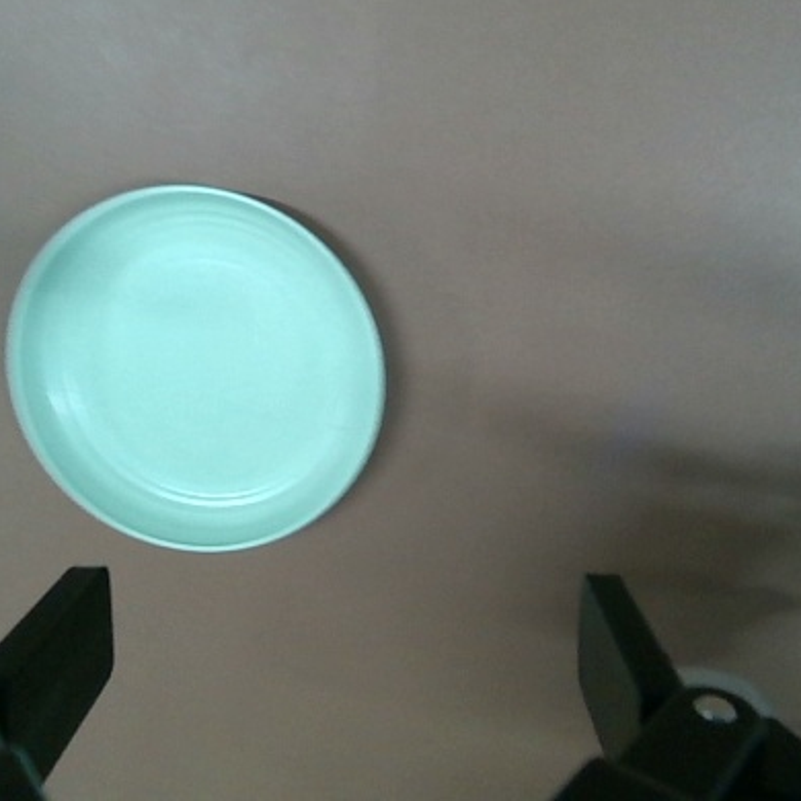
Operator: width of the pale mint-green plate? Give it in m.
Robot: 0.199
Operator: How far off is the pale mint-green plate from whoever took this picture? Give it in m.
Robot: 0.437
